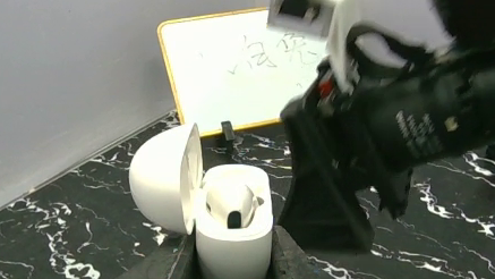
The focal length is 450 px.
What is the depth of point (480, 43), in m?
0.206
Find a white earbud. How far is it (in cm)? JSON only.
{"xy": [231, 202], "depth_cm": 12.4}
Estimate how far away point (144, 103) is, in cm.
73.7
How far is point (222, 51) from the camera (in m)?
0.675
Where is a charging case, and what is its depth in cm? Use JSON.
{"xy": [169, 183], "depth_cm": 10.8}
